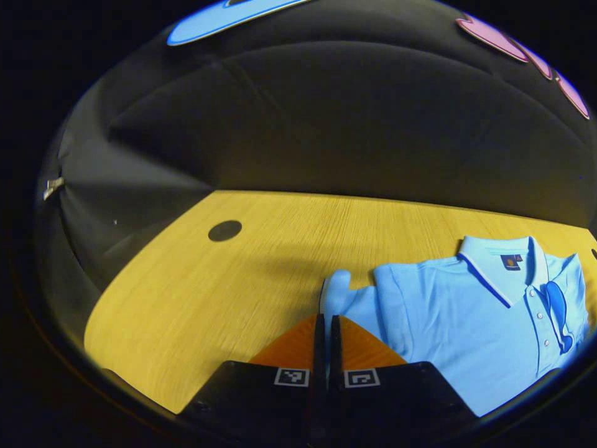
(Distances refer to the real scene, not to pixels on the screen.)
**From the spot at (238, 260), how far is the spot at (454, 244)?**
10.6 inches.

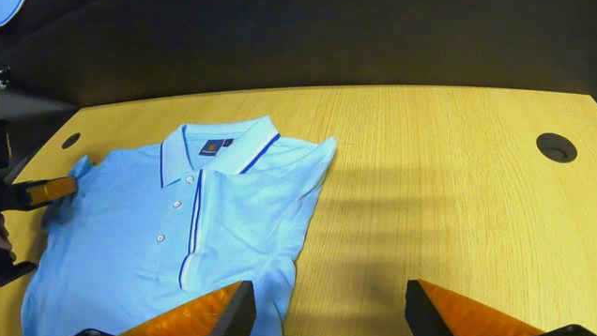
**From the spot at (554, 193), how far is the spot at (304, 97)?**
13.9 inches.

